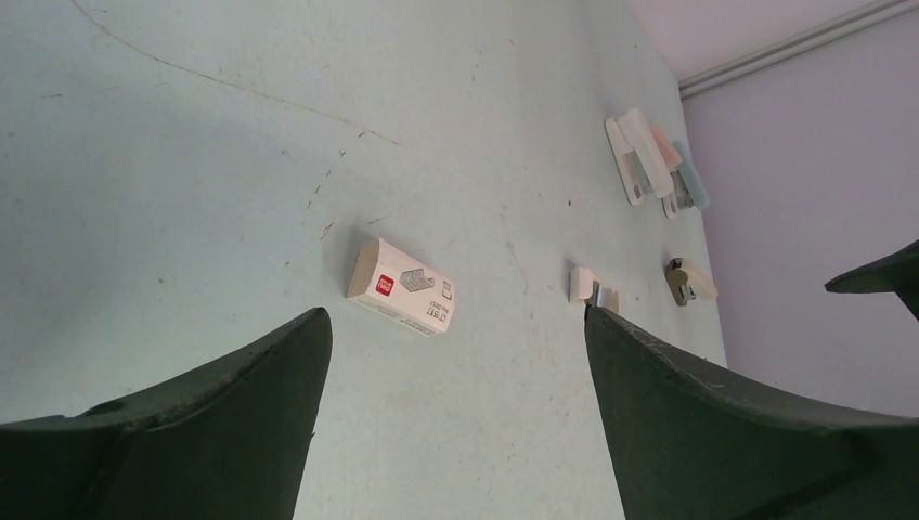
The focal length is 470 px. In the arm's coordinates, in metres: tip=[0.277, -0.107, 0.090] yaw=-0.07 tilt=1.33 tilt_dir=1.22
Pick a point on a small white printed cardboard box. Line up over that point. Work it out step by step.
Small white printed cardboard box: pixel (397, 286)
Spot straight below the gripper: (311, 343)
Offset right in the image ~ 0.032 m
Offset up in the image ~ 0.029 m
Image right, in the arm's axes = (cos(yaw), sin(yaw)) = (cos(-0.07), sin(-0.07)) = (0.998, -0.070)
Image up, in the arm's axes = (-sin(yaw), cos(yaw)) = (0.070, 0.998)
Move = offset right * image right + offset up * image up = 0.032 * (0.998, -0.070) + 0.029 * (0.070, 0.998) = (0.034, 0.027) m
Target = tip + move = (0.277, -0.107) + (0.034, 0.027) = (0.311, -0.080) m
Distance to move = sqrt(0.034**2 + 0.027**2) = 0.043 m
Lined up to begin with (within 0.02 m)? 0.043 >= 0.02, so no
